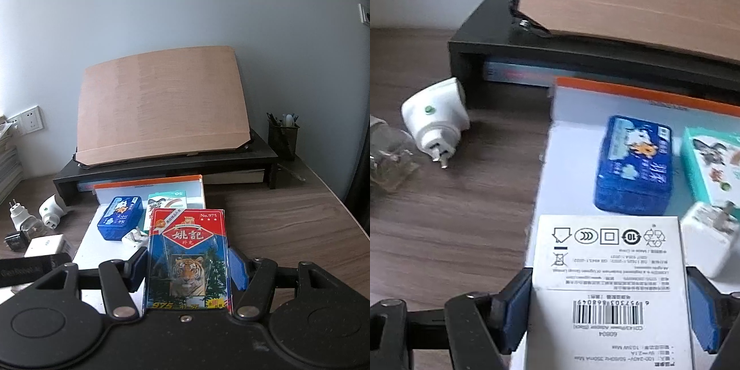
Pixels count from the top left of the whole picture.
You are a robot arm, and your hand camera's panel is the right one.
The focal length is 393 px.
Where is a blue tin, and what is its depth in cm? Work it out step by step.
Position in the image: (636, 171)
Edges: (598, 161), (672, 172)
Apparent span = sqrt((672 - 598)^2 + (172 - 161)^2) = 75 px
Real span ≈ 5.8 cm
Distance from the camera = focal length * real span / apparent span = 393 * 5.8 / 75 = 30.4 cm
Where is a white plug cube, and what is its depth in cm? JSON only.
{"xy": [712, 244], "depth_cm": 25.6}
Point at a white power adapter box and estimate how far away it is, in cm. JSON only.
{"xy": [610, 291], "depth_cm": 13.5}
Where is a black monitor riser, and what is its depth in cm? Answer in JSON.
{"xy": [665, 66], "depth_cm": 34.8}
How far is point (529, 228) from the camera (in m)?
0.287
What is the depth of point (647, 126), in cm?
34.4
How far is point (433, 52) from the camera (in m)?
0.456
